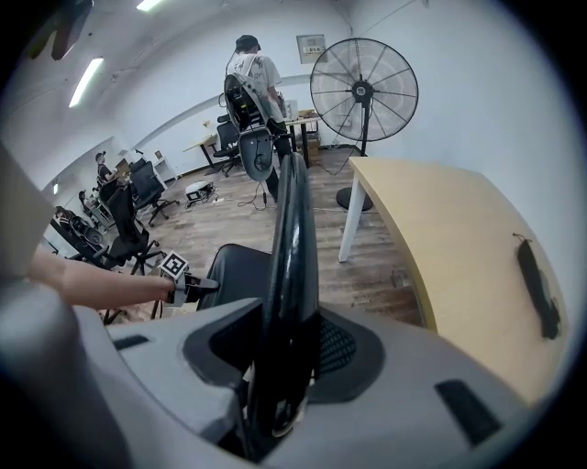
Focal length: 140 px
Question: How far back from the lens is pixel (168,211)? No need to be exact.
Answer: 2.17 m

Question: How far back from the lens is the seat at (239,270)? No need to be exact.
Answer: 0.46 m

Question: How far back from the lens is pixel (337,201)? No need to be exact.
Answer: 1.48 m

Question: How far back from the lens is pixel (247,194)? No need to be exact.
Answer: 1.93 m

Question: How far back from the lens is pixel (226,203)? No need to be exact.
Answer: 1.88 m

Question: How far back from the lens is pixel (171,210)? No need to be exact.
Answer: 2.16 m

